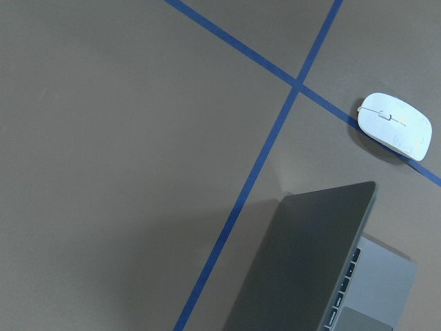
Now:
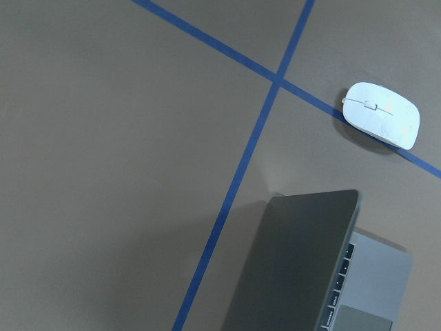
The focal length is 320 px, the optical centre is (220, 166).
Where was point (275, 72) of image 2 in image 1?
[295, 77]
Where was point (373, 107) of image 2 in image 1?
[387, 118]
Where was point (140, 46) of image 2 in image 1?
[170, 44]
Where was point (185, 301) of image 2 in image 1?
[195, 289]
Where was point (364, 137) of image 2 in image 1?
[377, 146]
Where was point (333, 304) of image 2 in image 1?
[336, 305]
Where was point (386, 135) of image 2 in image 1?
[399, 145]
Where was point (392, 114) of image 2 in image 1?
[405, 126]
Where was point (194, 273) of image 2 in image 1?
[205, 263]
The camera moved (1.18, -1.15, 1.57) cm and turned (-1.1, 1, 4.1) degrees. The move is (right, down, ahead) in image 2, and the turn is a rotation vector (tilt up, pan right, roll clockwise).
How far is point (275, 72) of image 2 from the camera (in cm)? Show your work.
Match in image 1: (295, 77)
Lens distortion: small
With the camera's turn undone = (295, 77) rotated by (1.1, -1, -4.1) degrees = (283, 66)
Disparity in x = 283 - 275 = 8 px, too small to triangulate
Estimated depth ≈ 35.5 cm
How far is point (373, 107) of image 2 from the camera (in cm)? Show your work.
Match in image 1: (387, 118)
Lens distortion: small
With the camera's turn undone = (387, 118) rotated by (1.1, -1, -4.1) degrees = (376, 101)
Disparity in y = 101 - 107 = -6 px, too small to triangulate
Estimated depth ≈ 36.6 cm
